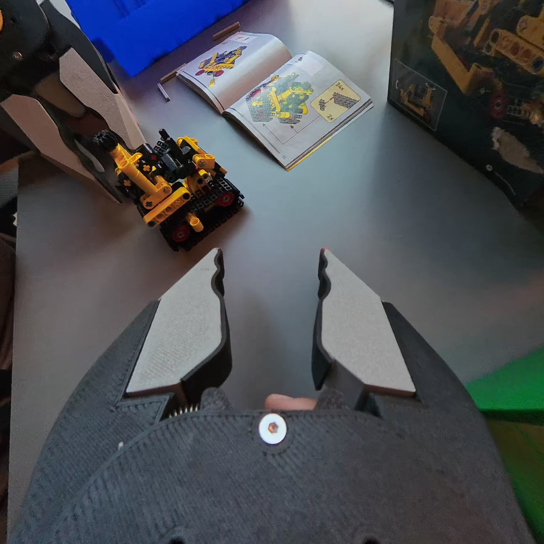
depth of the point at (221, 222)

19.5 cm.

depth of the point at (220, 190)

17.6 cm.

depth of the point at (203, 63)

27.9 cm.

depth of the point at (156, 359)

6.9 cm.

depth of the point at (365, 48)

23.6 cm.

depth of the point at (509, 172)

14.0 cm.

